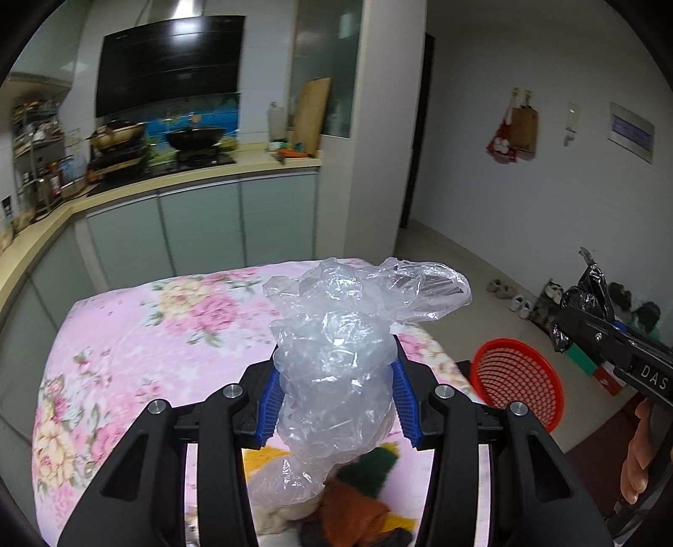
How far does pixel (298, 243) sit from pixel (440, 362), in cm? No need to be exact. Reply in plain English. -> distance from pixel (440, 362) to pixel (298, 243) is roughly 111 cm
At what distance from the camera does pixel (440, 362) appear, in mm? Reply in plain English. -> The distance from the camera to pixel (440, 362) is 342 mm.
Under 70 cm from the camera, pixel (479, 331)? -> Nope.
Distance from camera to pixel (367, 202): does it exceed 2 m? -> Nope.
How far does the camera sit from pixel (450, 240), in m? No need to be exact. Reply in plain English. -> The distance between the lens and pixel (450, 240) is 2.24 m.
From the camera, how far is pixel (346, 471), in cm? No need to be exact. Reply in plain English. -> Seen from the camera, pixel (346, 471) lies at a depth of 19 cm.
